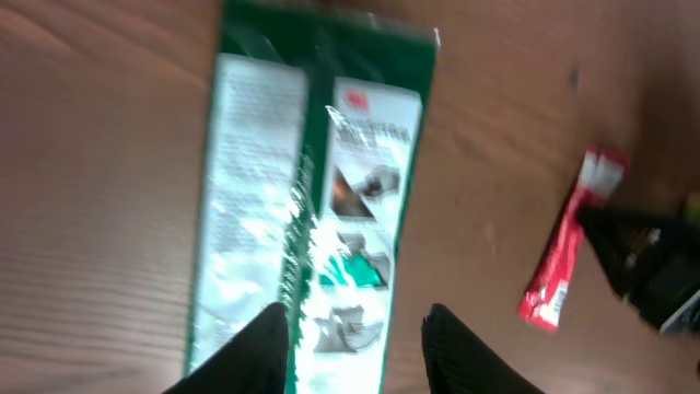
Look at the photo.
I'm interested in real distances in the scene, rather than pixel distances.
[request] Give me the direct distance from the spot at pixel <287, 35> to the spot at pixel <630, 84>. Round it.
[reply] 29 cm
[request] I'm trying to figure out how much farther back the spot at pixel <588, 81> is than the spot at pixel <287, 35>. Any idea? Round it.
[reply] 8 cm
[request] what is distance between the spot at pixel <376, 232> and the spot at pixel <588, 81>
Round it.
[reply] 22 cm
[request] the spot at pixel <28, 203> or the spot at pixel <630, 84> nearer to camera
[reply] the spot at pixel <28, 203>
